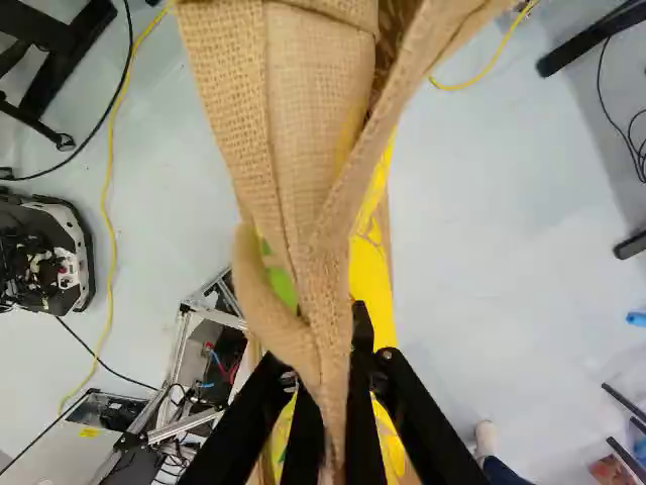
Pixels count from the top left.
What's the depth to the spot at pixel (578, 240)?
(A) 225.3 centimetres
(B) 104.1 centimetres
(B)
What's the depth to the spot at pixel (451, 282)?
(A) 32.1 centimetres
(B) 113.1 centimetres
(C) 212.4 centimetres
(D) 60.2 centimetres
(B)
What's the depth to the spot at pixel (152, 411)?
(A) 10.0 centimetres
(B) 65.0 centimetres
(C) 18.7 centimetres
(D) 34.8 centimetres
(B)
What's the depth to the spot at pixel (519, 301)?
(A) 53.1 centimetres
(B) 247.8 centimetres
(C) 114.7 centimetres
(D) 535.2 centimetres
(C)
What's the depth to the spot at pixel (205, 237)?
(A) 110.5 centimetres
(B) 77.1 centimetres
(A)
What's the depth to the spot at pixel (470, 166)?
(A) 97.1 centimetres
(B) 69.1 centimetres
(A)
